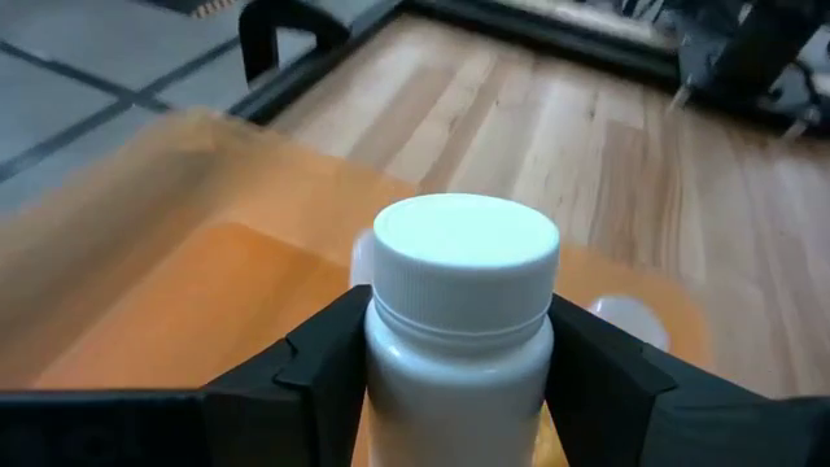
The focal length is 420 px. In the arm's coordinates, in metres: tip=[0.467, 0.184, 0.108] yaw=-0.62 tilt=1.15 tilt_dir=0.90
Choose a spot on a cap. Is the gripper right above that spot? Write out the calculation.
Cap: pixel (454, 273)
Where the gripper would land: (456, 310)
Offset right in the image ≈ -0.008 m
Offset up in the image ≈ -0.017 m (measured parallel to the ground, though from here the point appears above the landing spot)
Image right, in the arm's axes = (cos(yaw), sin(yaw)) = (cos(-0.62), sin(-0.62)) = (0.814, -0.581)
Image up, in the arm's axes = (-sin(yaw), cos(yaw)) = (0.581, 0.814)
Move = offset right × image right + offset up × image up = -0.008 × (0.814, -0.581) + (-0.017) × (0.581, 0.814) = (-0.016, -0.009) m
Goal = tip + move = (0.467, 0.184) + (-0.016, -0.009) = (0.451, 0.175) m
Length of the move = √((-0.016)² + (-0.009)²) = 0.018 m
Lined up (within 0.02 m)? 0.018 < 0.02, so yes
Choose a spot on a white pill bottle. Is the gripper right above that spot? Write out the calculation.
White pill bottle: pixel (462, 299)
Where the gripper would land: (456, 310)
Offset right in the image ≈ -0.005 m
Offset up in the image ≈ -0.018 m (measured parallel to the ground, though from here the point appears above the landing spot)
Image right, in the arm's axes = (cos(yaw), sin(yaw)) = (cos(-0.62), sin(-0.62)) = (0.814, -0.581)
Image up, in the arm's axes = (-sin(yaw), cos(yaw)) = (0.581, 0.814)
Move = offset right × image right + offset up × image up = -0.005 × (0.814, -0.581) + (-0.018) × (0.581, 0.814) = (-0.015, -0.012) m
Goal = tip + move = (0.467, 0.184) + (-0.015, -0.012) = (0.452, 0.172) m
Length of the move = √((-0.015)² + (-0.012)²) = 0.019 m
Lined up (within 0.02 m)? 0.019 < 0.02, so yes
